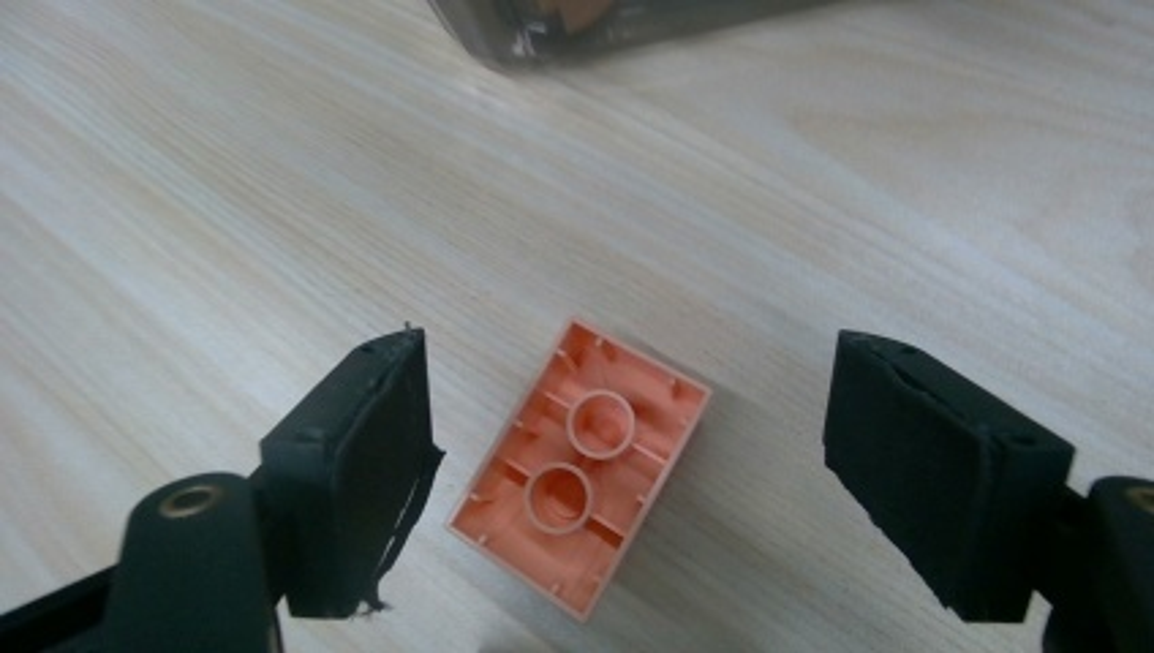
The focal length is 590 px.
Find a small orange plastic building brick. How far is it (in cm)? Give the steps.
Location: (567, 482)
Opposite edges: (516, 572), (643, 356)
Apparent size = sqrt((643 - 516)^2 + (572 - 356)^2) = 251 px
Actual size: about 4.7 cm
Distance from the camera = focal length * actual size / apparent size = 590 * 4.7 / 251 = 11.0 cm
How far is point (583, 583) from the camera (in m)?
0.11
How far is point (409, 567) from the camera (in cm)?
13.5
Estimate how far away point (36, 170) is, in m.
0.19
